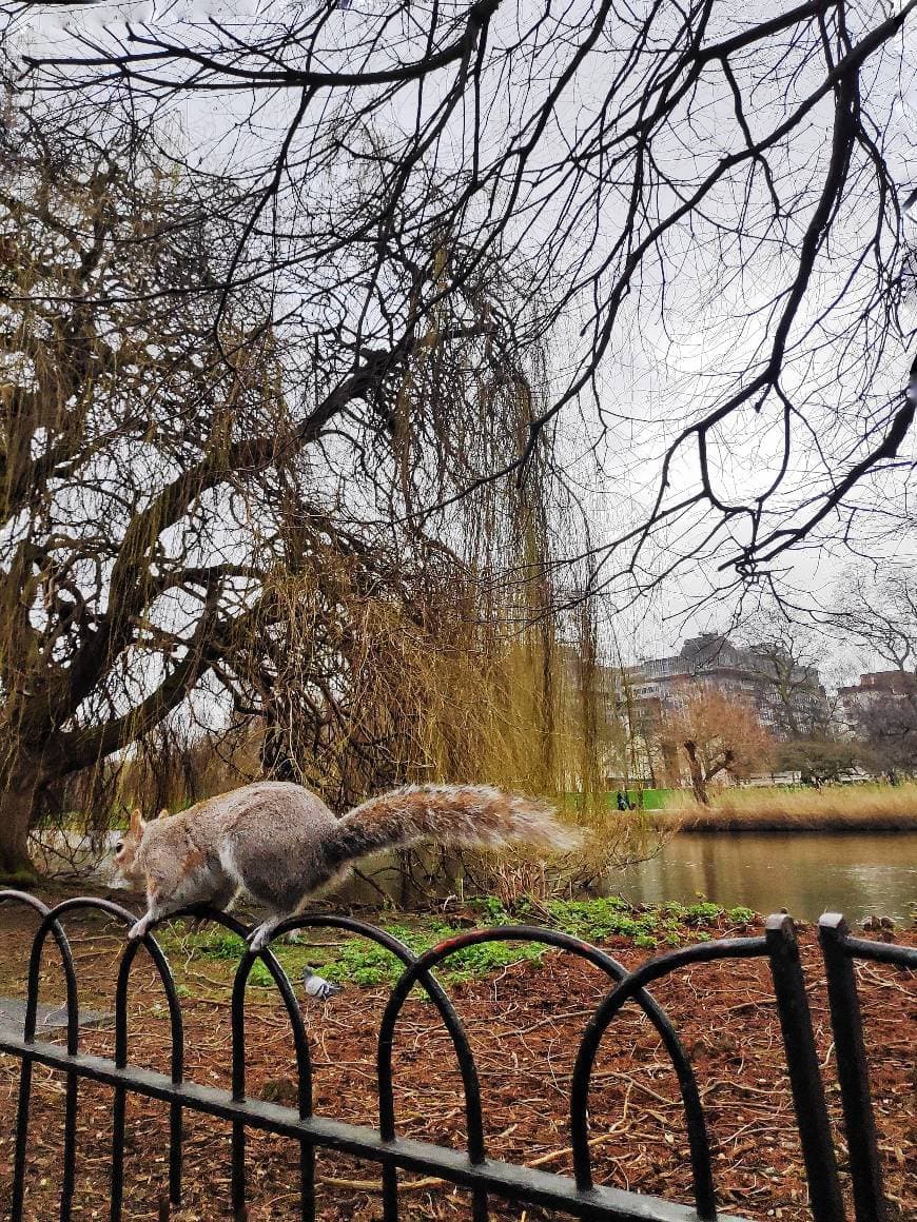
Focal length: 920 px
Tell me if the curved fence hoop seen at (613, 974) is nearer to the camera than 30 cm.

no

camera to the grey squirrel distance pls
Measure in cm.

approximately 90.5 cm

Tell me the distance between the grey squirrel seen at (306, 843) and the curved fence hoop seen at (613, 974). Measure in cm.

approximately 41.0 cm

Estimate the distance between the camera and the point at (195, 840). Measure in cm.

approximately 97.5 cm

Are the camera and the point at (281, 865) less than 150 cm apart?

yes

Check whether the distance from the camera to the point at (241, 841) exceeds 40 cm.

yes

